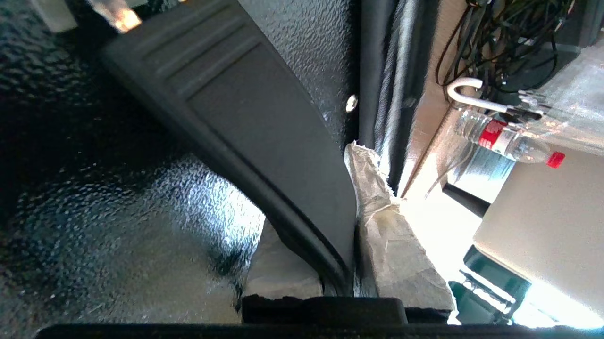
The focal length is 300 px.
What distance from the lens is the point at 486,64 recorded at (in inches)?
23.56

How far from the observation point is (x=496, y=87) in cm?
64.6

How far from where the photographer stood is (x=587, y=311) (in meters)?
0.590

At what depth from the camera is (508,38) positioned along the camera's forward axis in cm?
60.4

